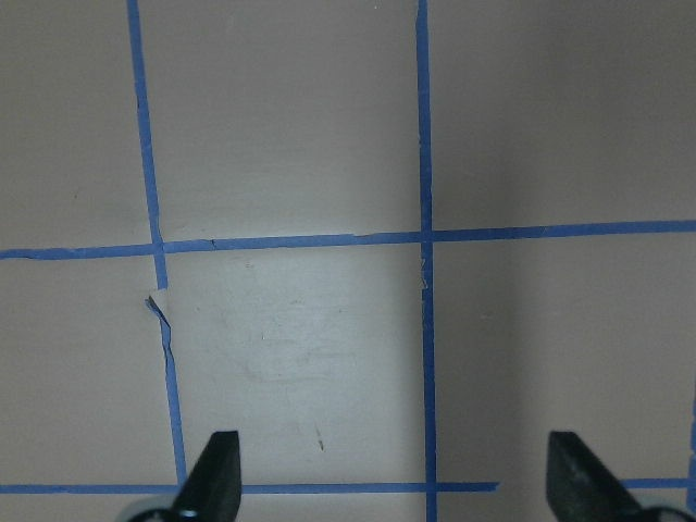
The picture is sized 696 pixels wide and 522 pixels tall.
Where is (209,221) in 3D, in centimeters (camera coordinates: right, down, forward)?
(-12.8, -3.5, 44.9)

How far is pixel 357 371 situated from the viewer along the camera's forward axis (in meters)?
0.464

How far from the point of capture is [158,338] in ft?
1.539

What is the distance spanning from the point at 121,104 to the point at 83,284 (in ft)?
0.548

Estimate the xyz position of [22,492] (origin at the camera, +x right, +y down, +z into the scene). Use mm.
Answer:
(-333, 234, 503)

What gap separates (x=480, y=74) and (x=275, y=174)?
192 millimetres

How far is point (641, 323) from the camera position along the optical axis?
444mm

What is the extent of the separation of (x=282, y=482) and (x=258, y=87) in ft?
1.202

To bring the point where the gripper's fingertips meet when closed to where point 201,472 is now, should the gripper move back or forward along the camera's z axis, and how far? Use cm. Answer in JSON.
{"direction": "back", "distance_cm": 3.9}

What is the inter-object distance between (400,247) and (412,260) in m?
0.016

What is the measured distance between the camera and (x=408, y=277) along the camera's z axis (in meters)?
0.448

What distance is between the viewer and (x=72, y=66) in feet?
1.423

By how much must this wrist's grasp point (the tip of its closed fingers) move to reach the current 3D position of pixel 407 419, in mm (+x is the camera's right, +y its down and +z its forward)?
(39, 90, 308)

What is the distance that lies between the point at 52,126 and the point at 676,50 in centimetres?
53.3

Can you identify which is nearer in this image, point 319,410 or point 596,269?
point 596,269

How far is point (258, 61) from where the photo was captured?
42.5 centimetres

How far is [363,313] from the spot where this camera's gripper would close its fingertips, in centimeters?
29.5

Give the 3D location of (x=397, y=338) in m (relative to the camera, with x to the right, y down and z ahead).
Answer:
(0.041, 0.071, 0.457)

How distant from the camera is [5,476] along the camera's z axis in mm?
500

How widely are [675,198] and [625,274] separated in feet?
0.247

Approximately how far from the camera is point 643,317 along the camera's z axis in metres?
0.443

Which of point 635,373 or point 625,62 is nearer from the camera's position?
point 625,62

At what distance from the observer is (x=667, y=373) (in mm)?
450

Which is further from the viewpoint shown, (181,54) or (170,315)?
(170,315)

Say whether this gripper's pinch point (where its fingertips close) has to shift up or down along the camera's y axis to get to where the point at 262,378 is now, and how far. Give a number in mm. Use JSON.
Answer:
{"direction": "down", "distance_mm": 53}
